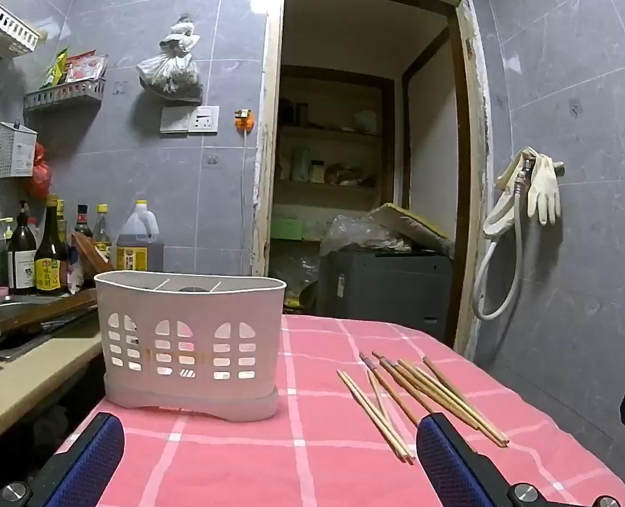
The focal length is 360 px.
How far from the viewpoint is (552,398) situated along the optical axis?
0.769 meters

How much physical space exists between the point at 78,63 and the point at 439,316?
1.707 m

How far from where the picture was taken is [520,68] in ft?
3.200

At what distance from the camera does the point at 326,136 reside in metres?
2.323

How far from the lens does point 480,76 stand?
106.8 centimetres

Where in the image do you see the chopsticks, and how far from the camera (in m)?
[415,400], 0.374 m

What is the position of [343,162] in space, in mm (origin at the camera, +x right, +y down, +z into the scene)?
(220, -622, 2348)

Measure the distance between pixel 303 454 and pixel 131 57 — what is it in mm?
1185

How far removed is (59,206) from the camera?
85.2cm

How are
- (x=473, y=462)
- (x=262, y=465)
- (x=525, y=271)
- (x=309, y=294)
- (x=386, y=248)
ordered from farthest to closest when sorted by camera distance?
(x=309, y=294), (x=386, y=248), (x=525, y=271), (x=262, y=465), (x=473, y=462)

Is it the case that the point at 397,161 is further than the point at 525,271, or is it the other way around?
the point at 397,161

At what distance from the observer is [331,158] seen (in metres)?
2.338

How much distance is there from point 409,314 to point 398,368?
3.459ft

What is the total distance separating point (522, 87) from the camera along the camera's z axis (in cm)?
98.1

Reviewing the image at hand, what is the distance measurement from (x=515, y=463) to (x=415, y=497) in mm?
114

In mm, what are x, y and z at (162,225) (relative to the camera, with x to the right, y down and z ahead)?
(-426, -91, 955)

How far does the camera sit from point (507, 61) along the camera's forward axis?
1.044 meters

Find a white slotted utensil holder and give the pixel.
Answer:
(190, 344)

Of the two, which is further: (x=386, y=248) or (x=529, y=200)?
(x=386, y=248)
